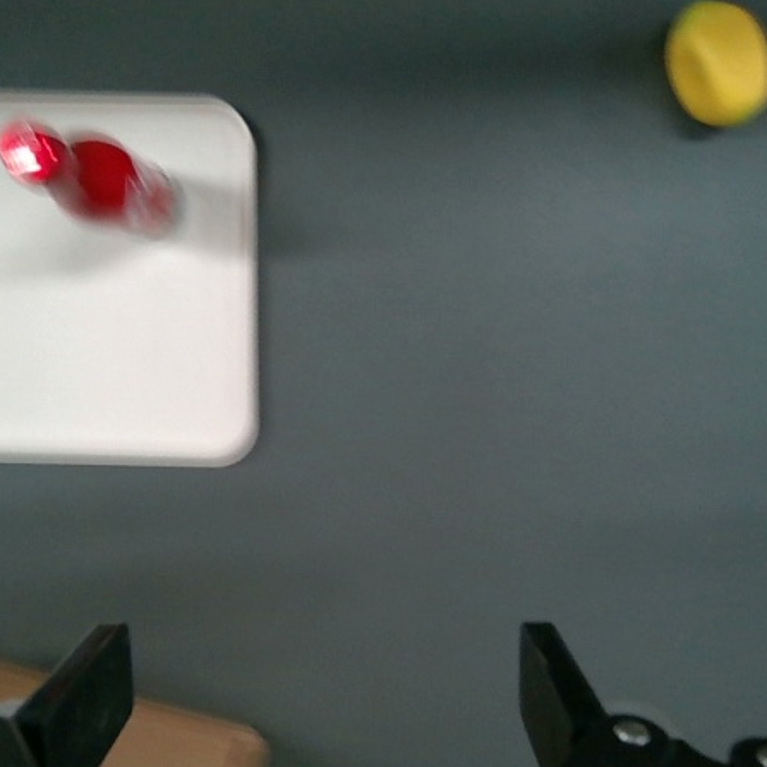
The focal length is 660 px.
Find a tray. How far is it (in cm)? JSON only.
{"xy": [62, 357], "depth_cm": 50.6}
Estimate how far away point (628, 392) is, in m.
0.512
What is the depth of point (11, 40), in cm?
47.6
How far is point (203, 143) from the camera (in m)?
0.487
